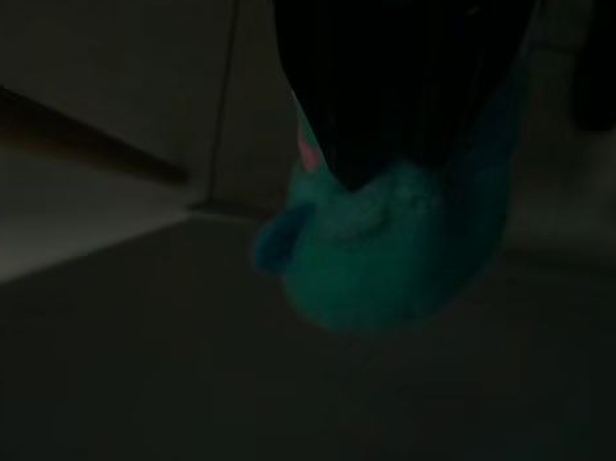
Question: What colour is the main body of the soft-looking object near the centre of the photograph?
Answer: The main body of the object is teal.

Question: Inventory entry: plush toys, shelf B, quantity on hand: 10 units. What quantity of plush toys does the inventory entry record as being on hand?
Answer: The entry records 10 units on hand.

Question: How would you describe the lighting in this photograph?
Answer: Very dim and underexposed.

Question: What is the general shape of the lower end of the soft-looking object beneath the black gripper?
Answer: Its lower end is rounded.

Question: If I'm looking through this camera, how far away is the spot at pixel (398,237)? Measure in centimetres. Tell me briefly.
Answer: Roughly 10.0 centimetres from the viewpoint.

